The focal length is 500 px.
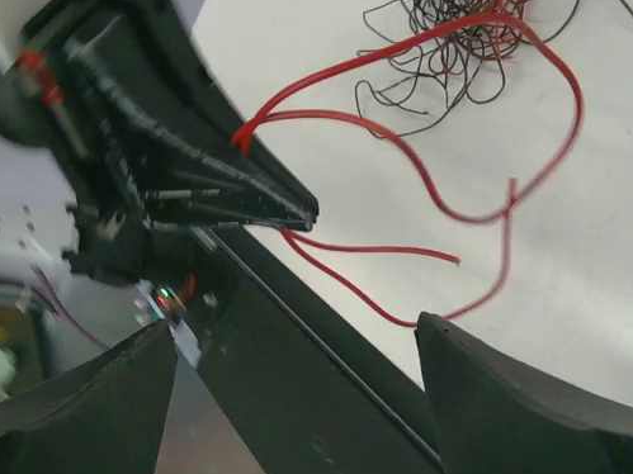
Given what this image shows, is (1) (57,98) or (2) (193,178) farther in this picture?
(2) (193,178)

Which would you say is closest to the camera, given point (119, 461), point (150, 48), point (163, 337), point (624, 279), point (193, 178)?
point (119, 461)

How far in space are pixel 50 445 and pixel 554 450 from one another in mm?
74

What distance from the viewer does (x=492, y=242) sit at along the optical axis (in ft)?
1.22

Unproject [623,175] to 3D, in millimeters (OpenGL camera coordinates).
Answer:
(202, 40, -331)

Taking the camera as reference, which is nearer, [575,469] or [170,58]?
[575,469]

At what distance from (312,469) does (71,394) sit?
0.38 metres

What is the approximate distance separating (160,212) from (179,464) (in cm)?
41.8

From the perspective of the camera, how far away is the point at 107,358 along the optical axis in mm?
105

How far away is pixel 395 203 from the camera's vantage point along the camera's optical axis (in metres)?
0.43

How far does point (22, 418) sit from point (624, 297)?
1.122 ft

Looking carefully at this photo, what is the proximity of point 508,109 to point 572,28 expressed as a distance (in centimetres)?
6.9

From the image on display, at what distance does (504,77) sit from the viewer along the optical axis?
1.294ft

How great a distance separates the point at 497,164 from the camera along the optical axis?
15.11 inches

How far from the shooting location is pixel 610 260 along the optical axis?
32.4 centimetres

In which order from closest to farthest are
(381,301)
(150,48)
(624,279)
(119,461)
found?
(119,461)
(150,48)
(624,279)
(381,301)

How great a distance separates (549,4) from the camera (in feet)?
1.27

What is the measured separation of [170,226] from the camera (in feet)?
0.74

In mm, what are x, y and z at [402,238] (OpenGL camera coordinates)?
(72, -2, -419)

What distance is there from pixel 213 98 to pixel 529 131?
268 mm

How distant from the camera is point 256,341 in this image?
0.49 metres

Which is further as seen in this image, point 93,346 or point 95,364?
point 93,346

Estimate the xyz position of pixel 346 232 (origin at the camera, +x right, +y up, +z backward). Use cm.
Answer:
(2.7, 0.4, -45.4)
